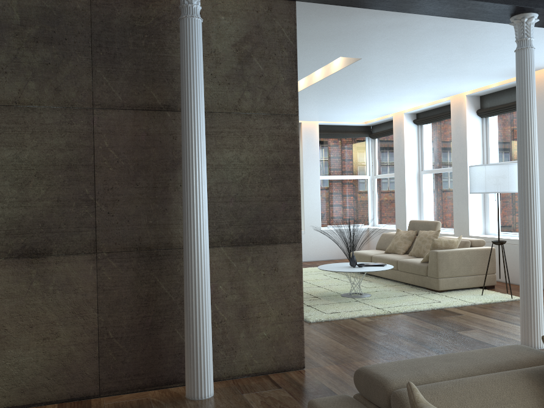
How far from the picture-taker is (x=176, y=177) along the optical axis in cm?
394

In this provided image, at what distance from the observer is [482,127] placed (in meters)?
9.01

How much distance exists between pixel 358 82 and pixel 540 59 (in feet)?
7.69

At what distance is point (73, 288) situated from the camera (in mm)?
3706

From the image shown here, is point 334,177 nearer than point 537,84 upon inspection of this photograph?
No

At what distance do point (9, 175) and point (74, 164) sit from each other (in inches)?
16.0

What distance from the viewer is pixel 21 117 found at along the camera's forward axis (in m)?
3.60

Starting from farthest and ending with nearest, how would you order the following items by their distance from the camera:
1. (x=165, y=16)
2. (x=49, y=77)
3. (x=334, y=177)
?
1. (x=334, y=177)
2. (x=165, y=16)
3. (x=49, y=77)

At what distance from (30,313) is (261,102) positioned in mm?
2212

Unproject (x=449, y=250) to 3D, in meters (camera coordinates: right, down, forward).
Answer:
(2.46, 0.64, 7.44)

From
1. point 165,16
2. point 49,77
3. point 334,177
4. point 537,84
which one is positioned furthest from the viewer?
point 334,177

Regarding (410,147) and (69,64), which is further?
(410,147)

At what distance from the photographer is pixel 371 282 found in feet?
27.5

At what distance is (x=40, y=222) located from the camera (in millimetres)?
3640

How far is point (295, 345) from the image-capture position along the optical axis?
4241 millimetres

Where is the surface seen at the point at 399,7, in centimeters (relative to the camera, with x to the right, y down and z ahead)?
(105, -161, 441)

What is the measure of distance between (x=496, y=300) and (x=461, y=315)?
3.11 ft

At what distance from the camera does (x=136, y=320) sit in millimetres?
3844

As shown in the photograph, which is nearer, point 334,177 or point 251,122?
point 251,122

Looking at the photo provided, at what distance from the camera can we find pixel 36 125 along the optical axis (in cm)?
363

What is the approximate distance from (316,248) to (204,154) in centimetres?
819

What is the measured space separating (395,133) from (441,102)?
5.20ft

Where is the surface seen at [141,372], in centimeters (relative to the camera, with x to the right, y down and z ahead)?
(-93, 120, 385)
